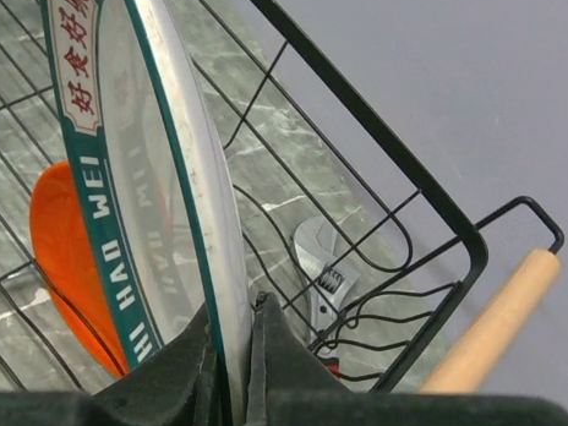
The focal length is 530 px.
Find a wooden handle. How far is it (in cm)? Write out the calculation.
Location: (493, 323)
Edges: (479, 316), (510, 341)
Apparent size = sqrt((510 - 479)**2 + (341 - 316)**2) = 40 px
True size ~ 1.8 cm
Distance from the camera = focal length * true size / apparent size = 530 * 1.8 / 40 = 23.9 cm
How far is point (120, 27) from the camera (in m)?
0.183
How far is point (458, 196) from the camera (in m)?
0.417
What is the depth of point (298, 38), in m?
0.347
